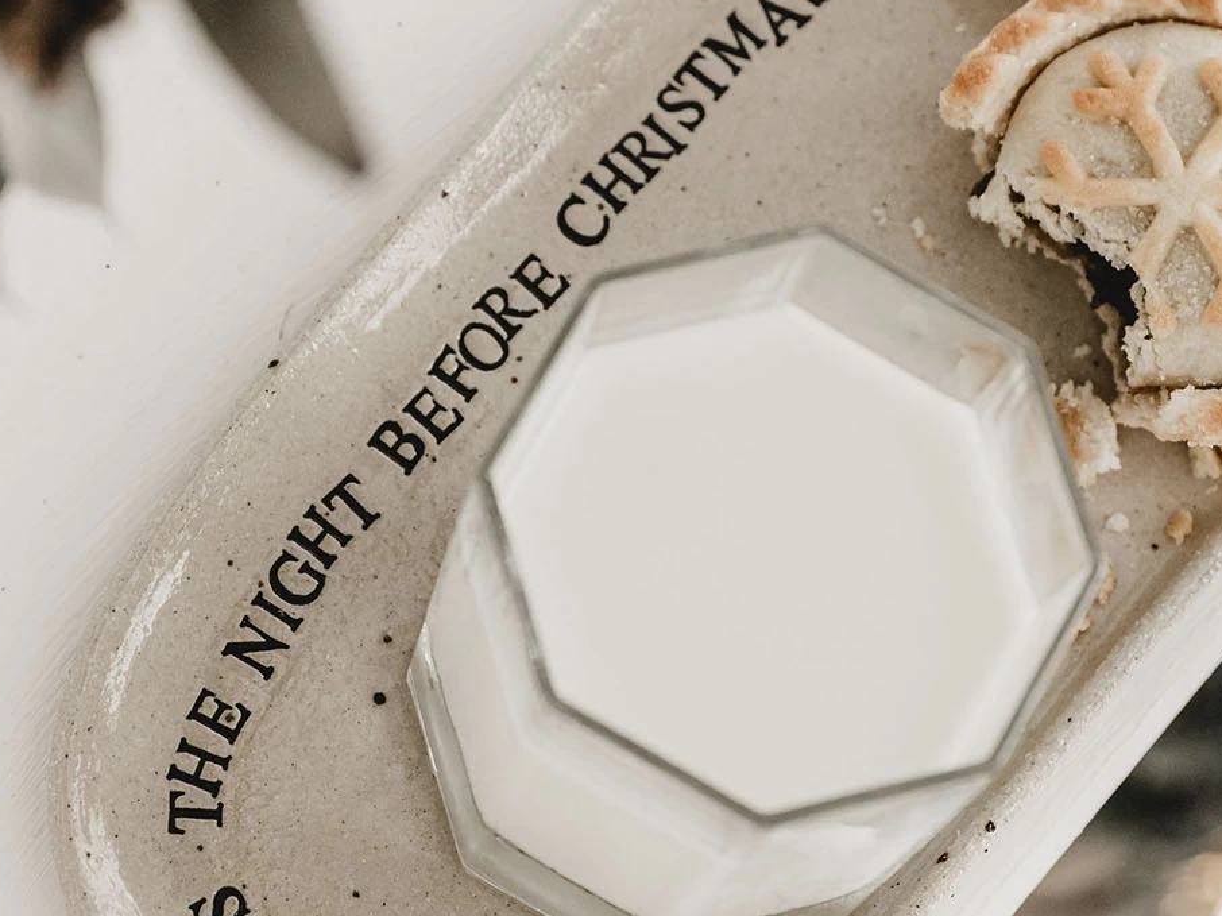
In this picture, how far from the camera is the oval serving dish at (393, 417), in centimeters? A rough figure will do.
Around 33 cm.
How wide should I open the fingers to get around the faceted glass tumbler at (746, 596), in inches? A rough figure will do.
Somewhere near 4 in.
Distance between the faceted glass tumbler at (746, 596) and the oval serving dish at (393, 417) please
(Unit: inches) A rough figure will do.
Somewhere around 3 in.
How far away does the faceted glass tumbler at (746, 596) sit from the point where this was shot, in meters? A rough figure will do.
Roughly 0.29 m from the viewpoint.
